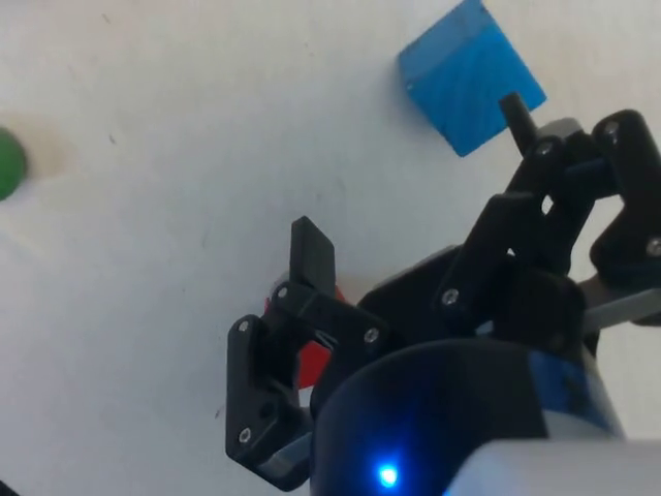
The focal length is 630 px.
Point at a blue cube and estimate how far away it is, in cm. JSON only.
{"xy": [462, 66], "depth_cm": 29.1}
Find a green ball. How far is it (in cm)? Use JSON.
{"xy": [12, 154], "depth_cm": 35.0}
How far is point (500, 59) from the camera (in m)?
0.29
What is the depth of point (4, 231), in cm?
40.6
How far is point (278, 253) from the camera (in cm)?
41.8
